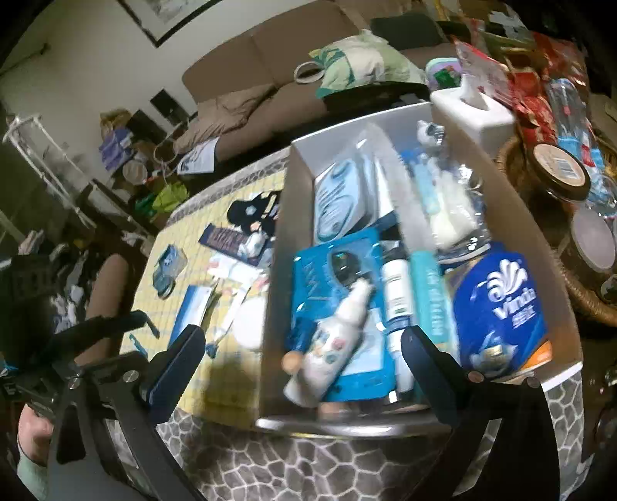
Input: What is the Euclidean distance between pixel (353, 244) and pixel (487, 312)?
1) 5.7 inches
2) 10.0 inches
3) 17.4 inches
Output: 1)
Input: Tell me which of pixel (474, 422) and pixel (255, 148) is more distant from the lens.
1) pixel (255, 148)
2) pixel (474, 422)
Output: 1)
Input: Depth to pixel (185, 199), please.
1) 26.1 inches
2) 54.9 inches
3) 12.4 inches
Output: 2)
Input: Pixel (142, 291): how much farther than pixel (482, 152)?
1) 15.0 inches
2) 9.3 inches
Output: 1)
